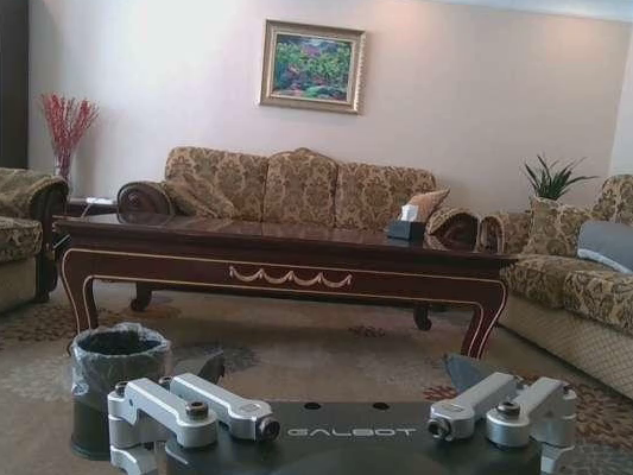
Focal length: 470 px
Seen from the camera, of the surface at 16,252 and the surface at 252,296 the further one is the surface at 252,296.
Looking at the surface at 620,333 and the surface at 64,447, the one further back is the surface at 620,333.
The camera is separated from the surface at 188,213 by 2.94 m.
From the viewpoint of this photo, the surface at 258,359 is 1.84 m away.
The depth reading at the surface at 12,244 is 1.93 m.
